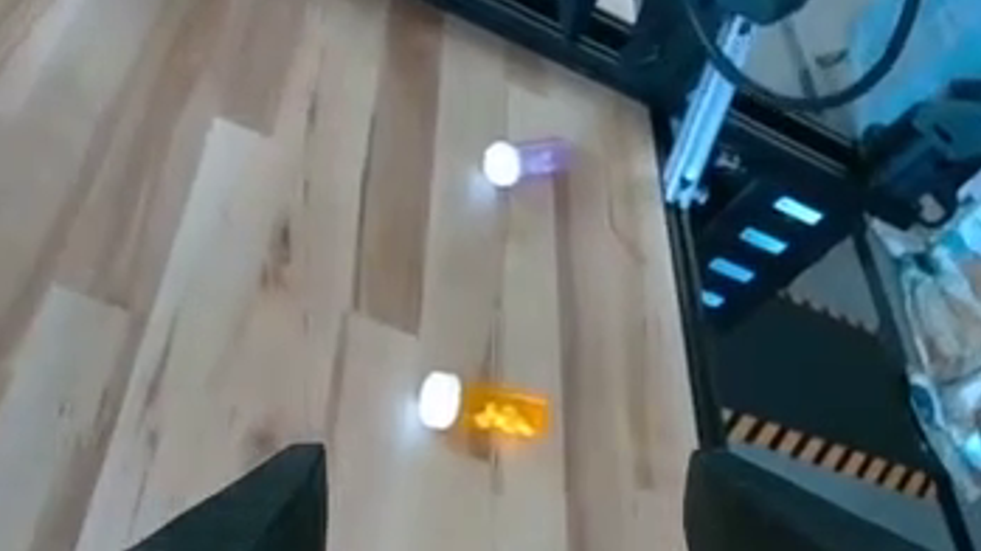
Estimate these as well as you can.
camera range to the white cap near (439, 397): 0.451 meters.
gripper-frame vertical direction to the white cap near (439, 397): Down.
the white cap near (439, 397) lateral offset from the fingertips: 0.012 meters to the left.
